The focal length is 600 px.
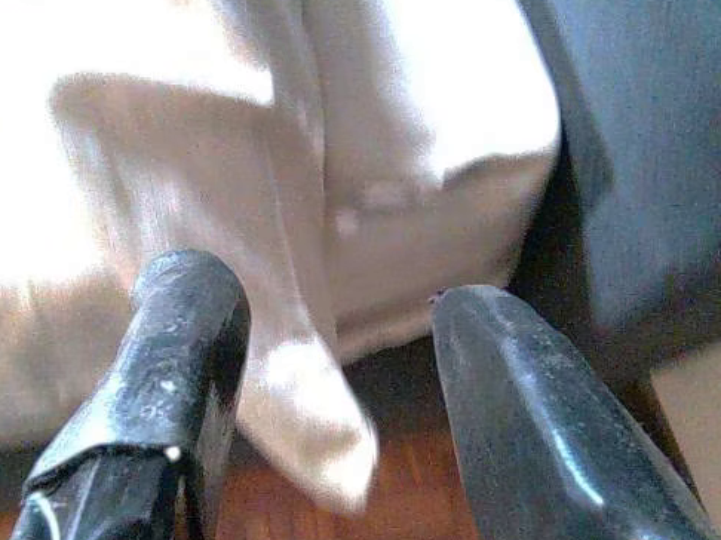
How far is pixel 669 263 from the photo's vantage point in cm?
27.0

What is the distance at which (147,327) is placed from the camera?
0.232ft

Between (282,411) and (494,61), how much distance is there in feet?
0.810

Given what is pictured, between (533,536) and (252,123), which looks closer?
(533,536)

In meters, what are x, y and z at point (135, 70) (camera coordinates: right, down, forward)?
(-0.070, -0.062, 0.179)

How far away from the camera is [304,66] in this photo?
26.8cm

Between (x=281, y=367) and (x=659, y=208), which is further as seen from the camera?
(x=659, y=208)

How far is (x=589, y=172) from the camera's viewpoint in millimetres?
313

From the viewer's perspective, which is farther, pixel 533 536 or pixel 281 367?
pixel 281 367

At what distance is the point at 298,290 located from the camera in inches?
7.82

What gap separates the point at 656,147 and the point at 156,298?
241mm

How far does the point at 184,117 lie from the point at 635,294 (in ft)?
0.768

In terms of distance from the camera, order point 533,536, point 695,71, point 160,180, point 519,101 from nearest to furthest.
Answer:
point 533,536
point 160,180
point 695,71
point 519,101

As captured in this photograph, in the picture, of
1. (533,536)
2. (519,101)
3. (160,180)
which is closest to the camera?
(533,536)

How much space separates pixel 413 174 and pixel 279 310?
14.8cm

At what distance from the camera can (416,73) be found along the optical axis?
0.330m

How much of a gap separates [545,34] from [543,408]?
0.319 m

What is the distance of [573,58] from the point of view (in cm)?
30.9

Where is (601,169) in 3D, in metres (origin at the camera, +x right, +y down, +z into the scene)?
(0.120, -0.050, 0.301)

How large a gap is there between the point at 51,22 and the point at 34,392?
0.127 metres

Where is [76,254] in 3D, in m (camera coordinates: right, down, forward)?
(-0.087, -0.005, 0.177)

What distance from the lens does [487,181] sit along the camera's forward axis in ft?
1.070

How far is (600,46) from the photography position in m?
0.283
